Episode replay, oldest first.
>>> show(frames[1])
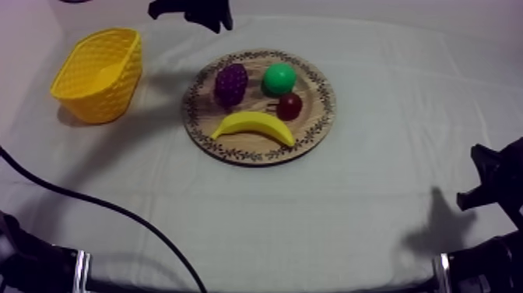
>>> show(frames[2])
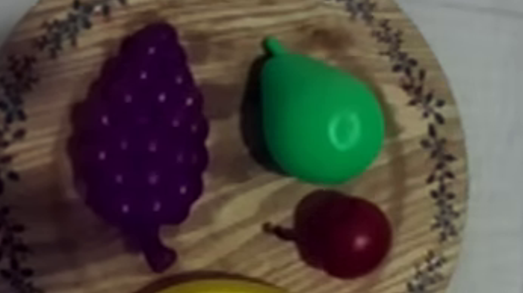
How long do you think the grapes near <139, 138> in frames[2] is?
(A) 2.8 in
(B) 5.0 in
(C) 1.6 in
(B) 5.0 in
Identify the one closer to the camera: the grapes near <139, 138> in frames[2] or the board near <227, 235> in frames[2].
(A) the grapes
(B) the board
(A) the grapes
